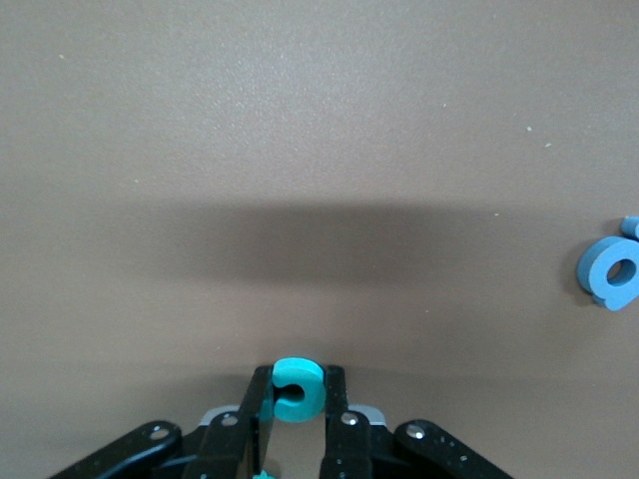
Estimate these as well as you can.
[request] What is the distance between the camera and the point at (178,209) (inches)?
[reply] 5.6
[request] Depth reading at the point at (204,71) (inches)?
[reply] 5.2
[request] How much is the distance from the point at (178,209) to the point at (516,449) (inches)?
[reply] 6.9
